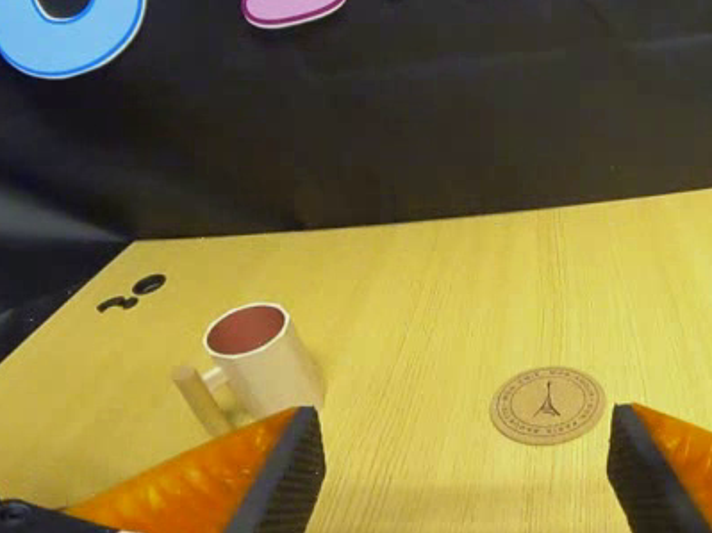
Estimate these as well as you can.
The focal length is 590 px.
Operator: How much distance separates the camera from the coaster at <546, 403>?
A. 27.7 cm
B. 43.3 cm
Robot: B
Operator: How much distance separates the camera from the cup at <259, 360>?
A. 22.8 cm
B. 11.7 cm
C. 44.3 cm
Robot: C
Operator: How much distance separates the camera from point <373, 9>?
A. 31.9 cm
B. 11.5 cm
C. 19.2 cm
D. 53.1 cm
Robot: D
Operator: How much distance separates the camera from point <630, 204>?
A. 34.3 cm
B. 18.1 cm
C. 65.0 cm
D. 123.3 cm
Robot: C
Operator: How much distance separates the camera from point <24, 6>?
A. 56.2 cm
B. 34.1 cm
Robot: A
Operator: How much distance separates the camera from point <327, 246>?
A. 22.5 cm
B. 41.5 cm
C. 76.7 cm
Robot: C
